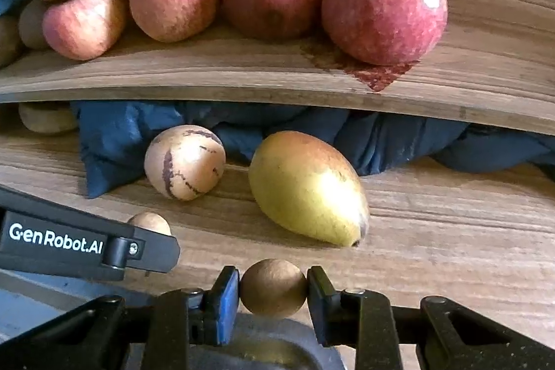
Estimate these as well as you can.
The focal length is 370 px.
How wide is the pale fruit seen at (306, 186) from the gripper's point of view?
0.065 meters

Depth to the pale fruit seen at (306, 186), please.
0.181 meters

